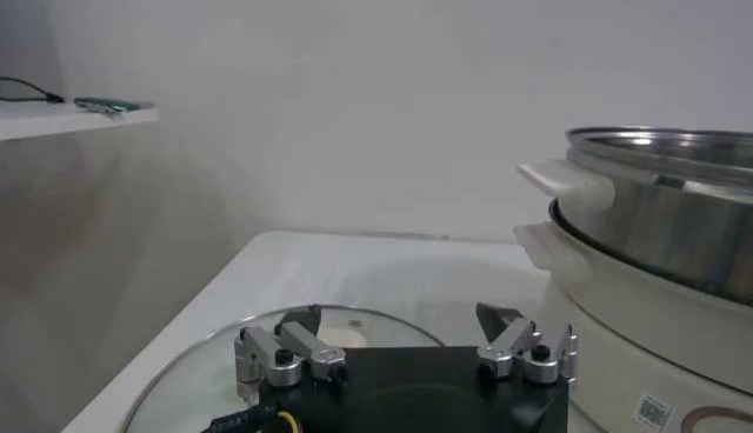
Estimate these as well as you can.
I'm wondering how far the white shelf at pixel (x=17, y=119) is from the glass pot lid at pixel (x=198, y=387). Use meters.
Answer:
0.310
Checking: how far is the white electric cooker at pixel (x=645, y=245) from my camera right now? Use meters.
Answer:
0.242
